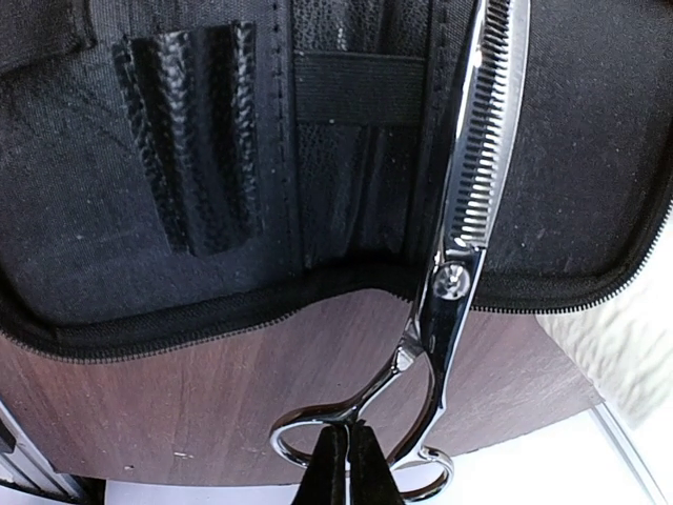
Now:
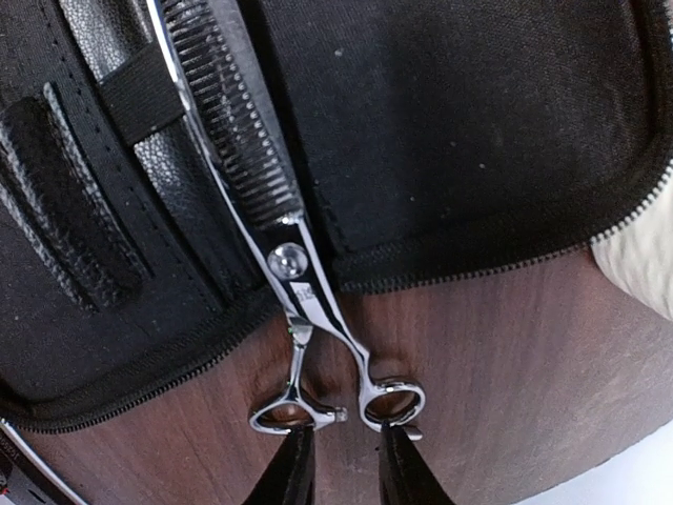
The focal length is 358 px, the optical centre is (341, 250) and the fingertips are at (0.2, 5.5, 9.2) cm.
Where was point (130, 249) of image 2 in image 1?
[253, 209]
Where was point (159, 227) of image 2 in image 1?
[288, 200]
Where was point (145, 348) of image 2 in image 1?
[215, 294]
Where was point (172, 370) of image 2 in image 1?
[239, 320]
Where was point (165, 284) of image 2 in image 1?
[266, 245]
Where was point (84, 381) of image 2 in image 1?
[134, 313]
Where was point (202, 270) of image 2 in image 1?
[301, 245]
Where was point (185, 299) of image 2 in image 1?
[275, 261]
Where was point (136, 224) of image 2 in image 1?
[271, 190]
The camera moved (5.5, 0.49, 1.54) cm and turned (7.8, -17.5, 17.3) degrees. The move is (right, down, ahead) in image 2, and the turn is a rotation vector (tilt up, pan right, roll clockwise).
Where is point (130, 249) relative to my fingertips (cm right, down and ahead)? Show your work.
Same point in image 1: (253, 209)
Lens distortion: too large to triangulate
Depth ≈ 7.4 cm
Right of the camera ≈ -5.0 cm
Down from the camera ≈ 0.0 cm
Offset = (right, down, depth) − fingertips = (-5.0, 0.0, 7.4) − (0.2, 5.5, 9.2) = (-5.2, -5.5, -1.8) cm
If I closed now, would that point be between the fingertips? no
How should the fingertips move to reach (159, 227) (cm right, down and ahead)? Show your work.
Same point in image 1: (288, 200)
Lens distortion: large, but it has little effect on this depth
With the camera's turn undone = (288, 200) rotated by (-7.8, 17.5, -17.3) degrees = (392, 250)
Shift in x = 392 − 159 = 233 px
Pixels from centre = 392 − 341 = 51 px
Depth = (focal length × move right − pixels from centre × move ahead) ÷ shift = (358 × 5.5 − 51 × 1.54) ÷ 233 = (1969 − 78.54) ÷ 233 = 1890.46 ÷ 233 = 8.1 cm
Right of the camera ≈ -4.6 cm
Down from the camera ≈ -0.6 cm
Offset = (right, down, depth) − fingertips = (-4.6, -0.6, 8.1) − (0.2, 5.5, 9.2) = (-4.8, -6.1, -1.1) cm
If I closed now, would that point be between the fingertips? no
